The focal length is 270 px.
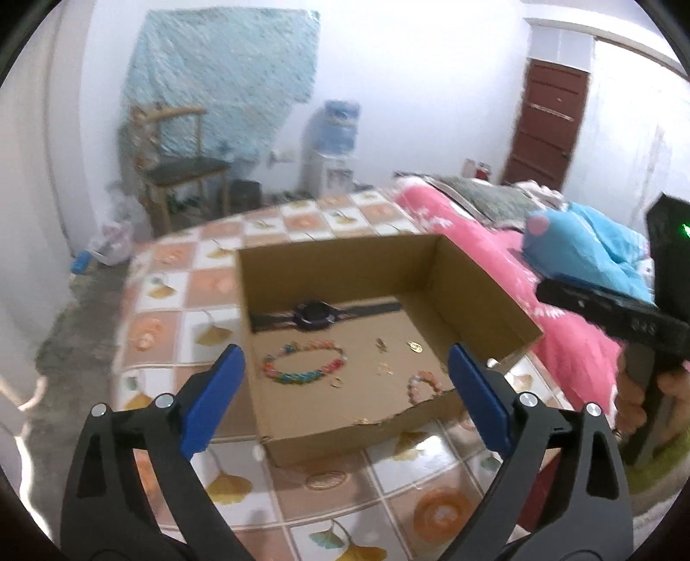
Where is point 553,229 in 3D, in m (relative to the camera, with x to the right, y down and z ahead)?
(0.472, -0.106, 0.470)

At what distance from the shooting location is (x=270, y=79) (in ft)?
4.287

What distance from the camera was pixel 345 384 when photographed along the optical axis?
287 mm

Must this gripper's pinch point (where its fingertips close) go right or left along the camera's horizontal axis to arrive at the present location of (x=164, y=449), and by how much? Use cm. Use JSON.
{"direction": "left", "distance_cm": 4.7}

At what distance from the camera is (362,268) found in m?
0.367

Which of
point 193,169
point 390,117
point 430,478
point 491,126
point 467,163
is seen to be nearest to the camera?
point 430,478

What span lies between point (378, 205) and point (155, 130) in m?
1.453

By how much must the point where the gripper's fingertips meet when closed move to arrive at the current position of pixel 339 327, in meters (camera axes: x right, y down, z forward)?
(-0.011, 0.036, 0.224)

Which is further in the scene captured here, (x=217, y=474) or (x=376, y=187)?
(x=376, y=187)

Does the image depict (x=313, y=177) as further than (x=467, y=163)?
Yes

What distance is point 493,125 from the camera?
2.075 metres

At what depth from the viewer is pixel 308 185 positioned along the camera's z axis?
188.1cm

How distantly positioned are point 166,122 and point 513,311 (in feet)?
6.194

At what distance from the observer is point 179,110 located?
100.3cm

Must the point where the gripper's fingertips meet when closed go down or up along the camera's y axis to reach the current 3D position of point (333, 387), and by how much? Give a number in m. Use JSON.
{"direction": "down", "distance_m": 0.092}

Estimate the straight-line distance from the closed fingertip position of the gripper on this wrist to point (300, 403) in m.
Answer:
0.173

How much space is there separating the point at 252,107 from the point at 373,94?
85.8 cm

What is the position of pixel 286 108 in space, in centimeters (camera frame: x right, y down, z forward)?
(-40.8, -111.0, 148.0)

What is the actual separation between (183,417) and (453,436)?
0.288 m

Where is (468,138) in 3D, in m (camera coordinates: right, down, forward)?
(1.141, -1.299, 2.094)

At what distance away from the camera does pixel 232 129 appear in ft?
4.682

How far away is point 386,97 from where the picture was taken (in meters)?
1.639

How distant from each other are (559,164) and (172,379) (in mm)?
3021

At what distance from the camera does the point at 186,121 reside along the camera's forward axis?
4.055 ft

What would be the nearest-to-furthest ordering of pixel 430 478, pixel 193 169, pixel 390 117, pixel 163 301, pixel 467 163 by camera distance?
pixel 430 478
pixel 163 301
pixel 193 169
pixel 467 163
pixel 390 117

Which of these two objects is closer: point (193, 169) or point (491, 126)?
point (193, 169)

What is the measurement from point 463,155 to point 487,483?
261.5 centimetres
